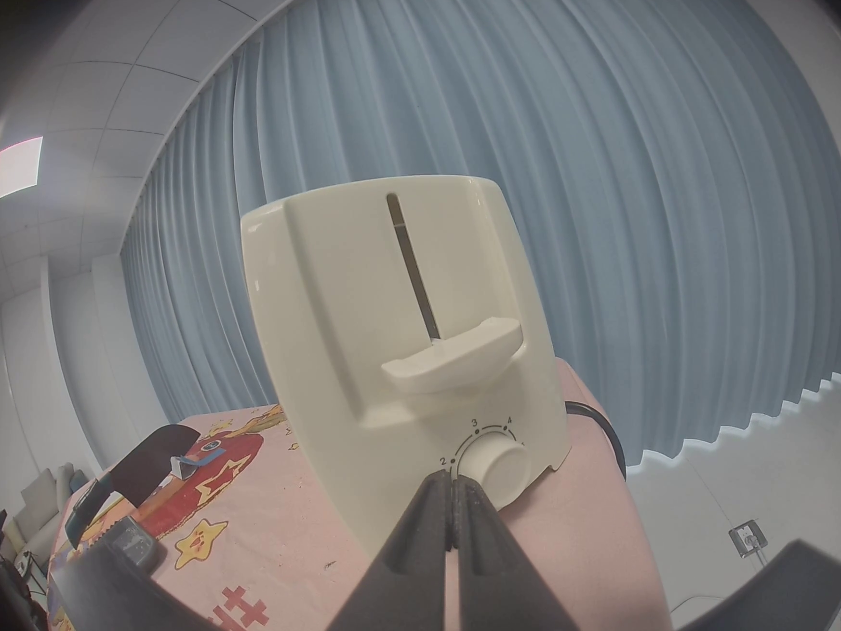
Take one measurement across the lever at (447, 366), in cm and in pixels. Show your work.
Physical size: about 4.5 cm
Endpoints: (396, 386), (523, 337)
Size in pixels = sqrt((523 - 396)^2 + (386 - 337)^2) = 136 px
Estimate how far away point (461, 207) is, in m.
0.09
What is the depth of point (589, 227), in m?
0.66
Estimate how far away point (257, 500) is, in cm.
15.6
